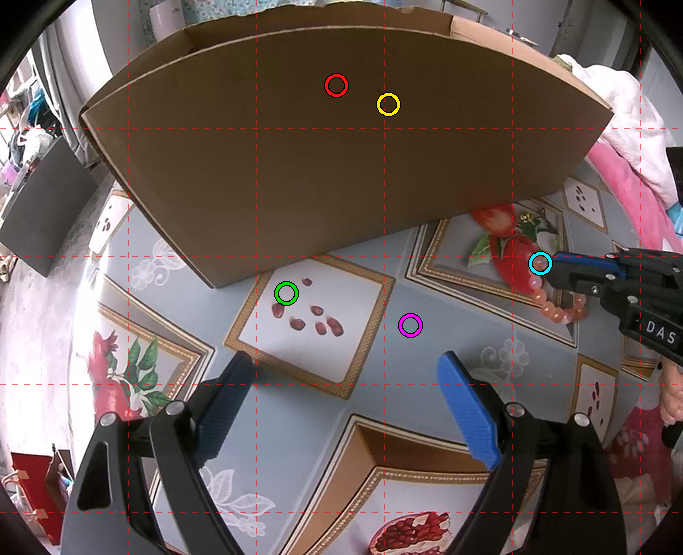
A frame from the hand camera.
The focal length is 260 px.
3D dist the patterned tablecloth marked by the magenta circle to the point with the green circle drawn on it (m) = 0.07
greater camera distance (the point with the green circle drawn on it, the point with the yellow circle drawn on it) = point with the green circle drawn on it
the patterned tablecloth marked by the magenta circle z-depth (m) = 0.13
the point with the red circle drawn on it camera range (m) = 0.06
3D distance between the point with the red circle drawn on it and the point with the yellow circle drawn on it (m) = 0.02
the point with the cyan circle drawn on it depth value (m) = 0.14
